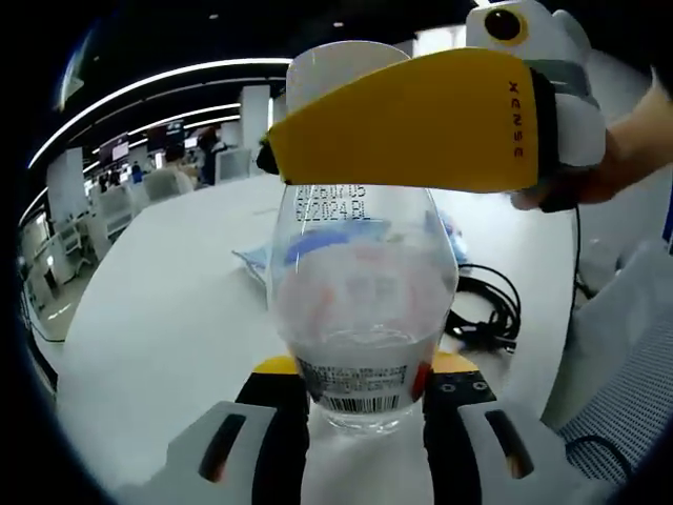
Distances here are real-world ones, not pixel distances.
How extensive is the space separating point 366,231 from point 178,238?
0.485 meters

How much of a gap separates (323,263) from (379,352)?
31 millimetres

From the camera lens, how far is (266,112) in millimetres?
4357

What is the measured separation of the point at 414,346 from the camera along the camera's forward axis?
0.211ft

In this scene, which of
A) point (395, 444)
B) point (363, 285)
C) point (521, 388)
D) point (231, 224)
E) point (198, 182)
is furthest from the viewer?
point (198, 182)

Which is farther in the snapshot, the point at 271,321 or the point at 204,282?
the point at 204,282

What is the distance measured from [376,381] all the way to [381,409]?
0.97 inches

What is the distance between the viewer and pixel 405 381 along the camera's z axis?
7.2cm

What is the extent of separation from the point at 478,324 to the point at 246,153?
2403 millimetres

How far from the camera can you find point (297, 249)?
2.43 inches

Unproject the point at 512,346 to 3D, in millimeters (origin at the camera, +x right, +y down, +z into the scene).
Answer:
(137, 77, 151)

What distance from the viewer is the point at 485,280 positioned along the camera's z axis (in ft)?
0.866

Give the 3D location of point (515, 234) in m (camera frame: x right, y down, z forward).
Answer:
(0.362, -0.059, 0.417)

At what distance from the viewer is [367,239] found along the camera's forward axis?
0.198 ft

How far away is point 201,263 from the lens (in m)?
0.281

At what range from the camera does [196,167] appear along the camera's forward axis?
164.8cm

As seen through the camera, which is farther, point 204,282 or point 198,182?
point 198,182

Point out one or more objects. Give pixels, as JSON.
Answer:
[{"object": "black cable", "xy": [487, 310]}, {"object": "clear water bottle", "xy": [361, 304]}, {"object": "white table", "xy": [158, 304]}]
